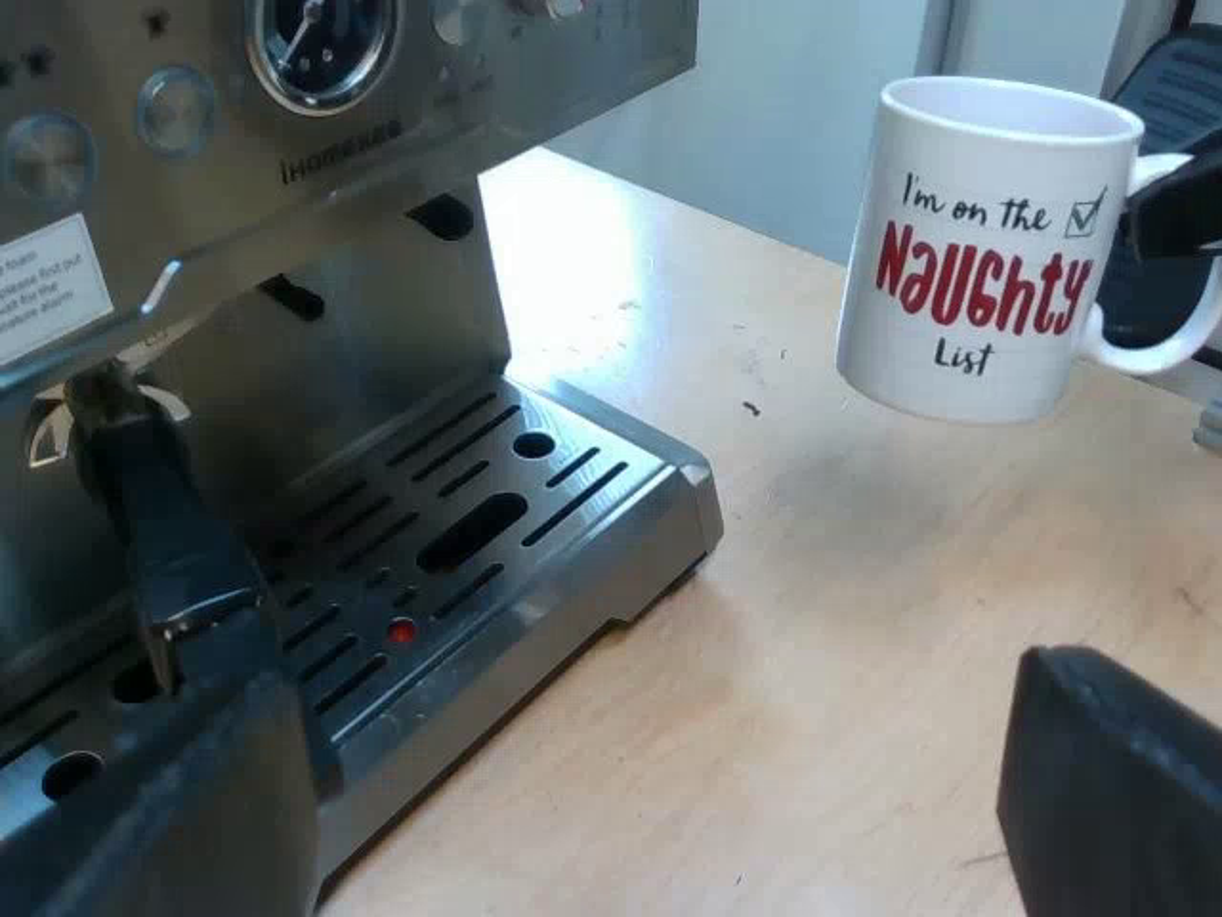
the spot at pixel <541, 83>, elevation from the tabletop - 24.4 cm
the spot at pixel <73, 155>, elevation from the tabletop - 27.3 cm
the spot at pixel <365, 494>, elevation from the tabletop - 5.6 cm
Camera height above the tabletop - 37.9 cm
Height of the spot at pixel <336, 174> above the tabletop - 24.5 cm
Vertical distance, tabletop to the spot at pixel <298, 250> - 23.0 cm
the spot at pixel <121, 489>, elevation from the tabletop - 20.0 cm
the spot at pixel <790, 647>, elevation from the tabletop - 0.0 cm
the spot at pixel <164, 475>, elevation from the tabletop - 20.0 cm
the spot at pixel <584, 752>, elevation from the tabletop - 0.0 cm
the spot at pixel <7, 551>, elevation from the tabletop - 10.4 cm
